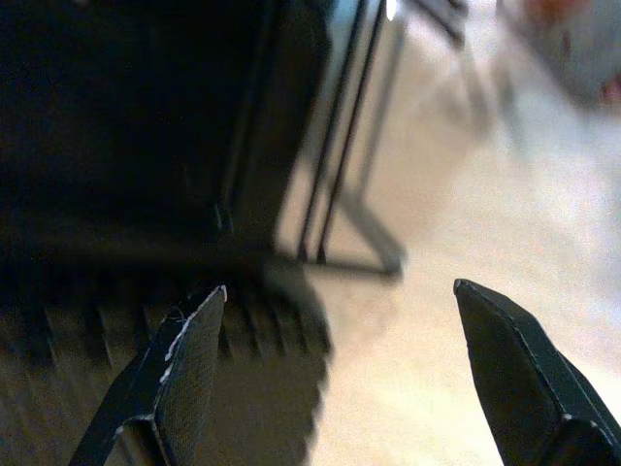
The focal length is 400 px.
Operator: Give me the range from the camera to the spot at pixel 565,212. (in inches) Leave out the unit.
Robot: 19.9
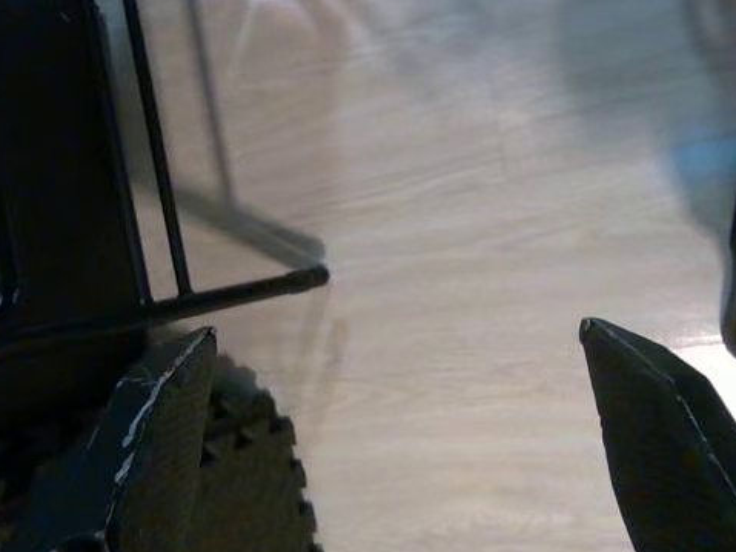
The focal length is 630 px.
Operator: Give me the range from the camera to the spot at pixel 398,480. (in inches) Leave out the unit.
Robot: 27.4
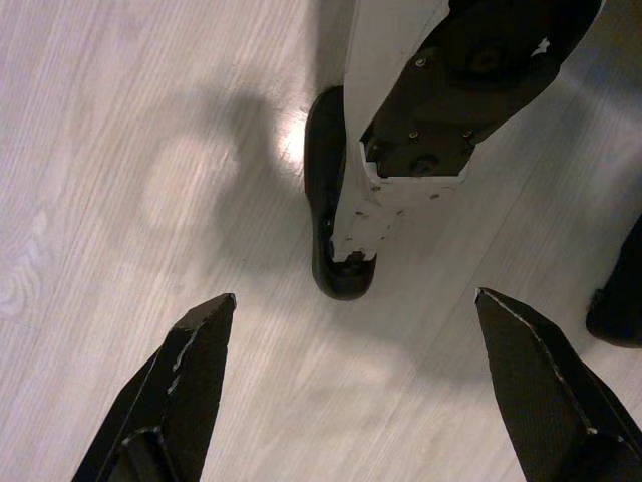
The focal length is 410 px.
Operator: Give me the range from the camera to the spot at pixel 592,420. (in inches) Leave out the unit.
Robot: 2.6
